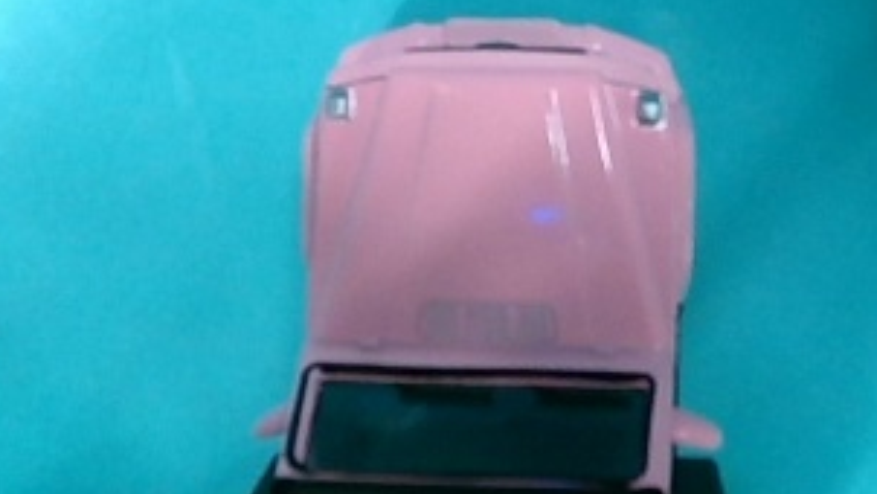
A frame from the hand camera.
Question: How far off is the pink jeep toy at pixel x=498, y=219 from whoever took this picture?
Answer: About 14.6 centimeters

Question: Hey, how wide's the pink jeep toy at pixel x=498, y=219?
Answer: About 5.0 centimeters

